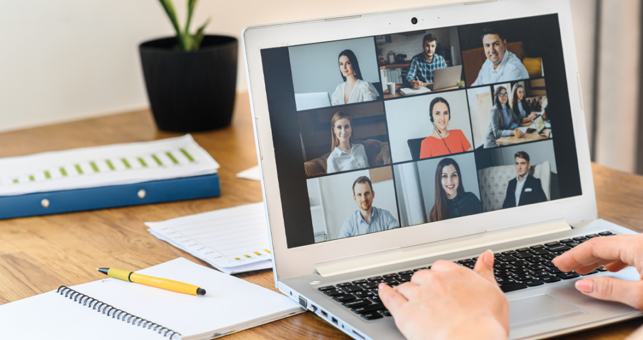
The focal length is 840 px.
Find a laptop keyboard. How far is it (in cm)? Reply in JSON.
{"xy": [505, 275], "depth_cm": 81.7}
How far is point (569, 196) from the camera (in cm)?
94.4
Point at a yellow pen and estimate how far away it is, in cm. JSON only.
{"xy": [152, 281], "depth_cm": 86.6}
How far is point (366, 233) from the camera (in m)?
0.87
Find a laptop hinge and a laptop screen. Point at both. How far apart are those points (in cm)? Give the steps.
Laptop hinge: pixel (438, 250), depth ≈ 88.8 cm
Laptop screen: pixel (418, 127), depth ≈ 89.6 cm
Difference across the image ≈ 13.1 cm
Depth difference = 89.6 - 88.8 = 0.8 cm
Total distance = √(difference across the image² + depth difference²) = √(13.1² + 0.8²) = 13.1 cm
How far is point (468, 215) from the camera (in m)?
0.90
